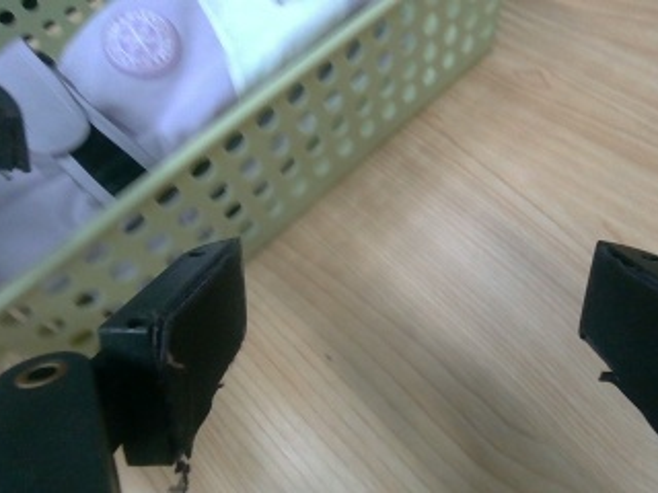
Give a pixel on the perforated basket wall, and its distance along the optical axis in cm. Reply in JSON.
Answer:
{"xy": [274, 175], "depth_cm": 19.2}

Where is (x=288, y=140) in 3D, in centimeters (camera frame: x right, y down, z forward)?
(-1.6, -4.3, 18.3)

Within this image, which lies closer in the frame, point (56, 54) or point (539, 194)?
point (539, 194)

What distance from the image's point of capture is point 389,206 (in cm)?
22.1

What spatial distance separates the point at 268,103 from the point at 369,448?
0.447ft

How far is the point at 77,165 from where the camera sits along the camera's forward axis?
18.5cm

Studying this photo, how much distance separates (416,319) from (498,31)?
0.18 m

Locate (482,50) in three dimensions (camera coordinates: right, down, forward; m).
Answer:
(0.086, -0.111, 0.243)

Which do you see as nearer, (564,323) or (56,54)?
(564,323)

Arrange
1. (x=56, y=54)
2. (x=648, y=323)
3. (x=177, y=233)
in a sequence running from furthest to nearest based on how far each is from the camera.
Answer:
(x=56, y=54) > (x=177, y=233) > (x=648, y=323)

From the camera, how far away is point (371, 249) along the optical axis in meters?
0.21

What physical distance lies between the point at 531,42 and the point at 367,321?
7.51 inches

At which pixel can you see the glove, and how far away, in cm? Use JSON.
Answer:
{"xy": [128, 62], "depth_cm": 19.8}

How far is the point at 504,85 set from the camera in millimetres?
240

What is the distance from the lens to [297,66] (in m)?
0.16

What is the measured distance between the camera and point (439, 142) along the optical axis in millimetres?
232

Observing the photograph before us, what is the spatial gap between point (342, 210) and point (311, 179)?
2.4cm

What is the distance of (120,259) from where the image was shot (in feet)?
0.53

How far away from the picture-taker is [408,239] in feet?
0.69
